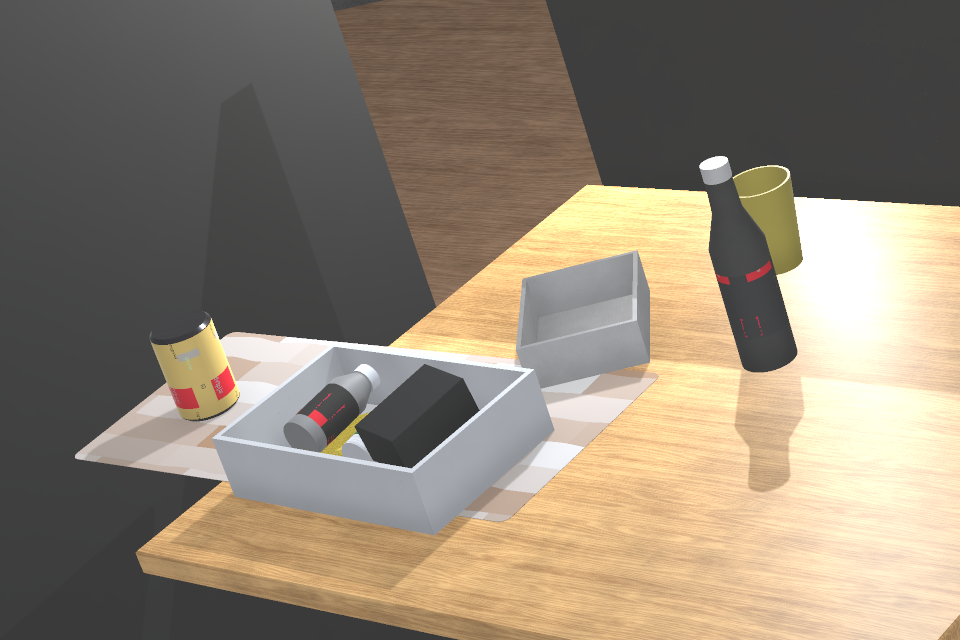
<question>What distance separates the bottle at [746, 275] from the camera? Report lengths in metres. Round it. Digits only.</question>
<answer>2.8</answer>
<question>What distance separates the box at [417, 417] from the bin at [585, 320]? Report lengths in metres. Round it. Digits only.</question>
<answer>0.4</answer>
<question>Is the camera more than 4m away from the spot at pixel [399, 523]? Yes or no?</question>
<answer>no</answer>
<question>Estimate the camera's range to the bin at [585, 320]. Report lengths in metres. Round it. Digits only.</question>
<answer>3.1</answer>
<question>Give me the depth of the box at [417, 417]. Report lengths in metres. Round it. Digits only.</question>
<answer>2.8</answer>
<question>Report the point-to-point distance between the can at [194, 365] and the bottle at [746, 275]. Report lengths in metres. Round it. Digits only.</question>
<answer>0.7</answer>
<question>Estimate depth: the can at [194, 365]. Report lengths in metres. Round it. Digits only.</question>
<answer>3.1</answer>
